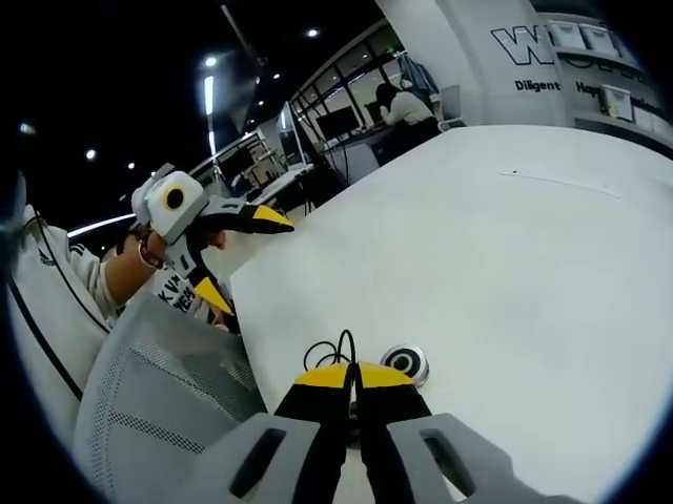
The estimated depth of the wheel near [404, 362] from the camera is 6.6in.
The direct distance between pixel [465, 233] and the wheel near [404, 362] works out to 8.3in.
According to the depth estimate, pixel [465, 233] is 11.2in from the camera.
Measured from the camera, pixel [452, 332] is 7.4in away.
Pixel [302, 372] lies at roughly 8.9in from the camera.
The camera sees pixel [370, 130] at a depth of 87.8in.
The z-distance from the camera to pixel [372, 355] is 8.2in.
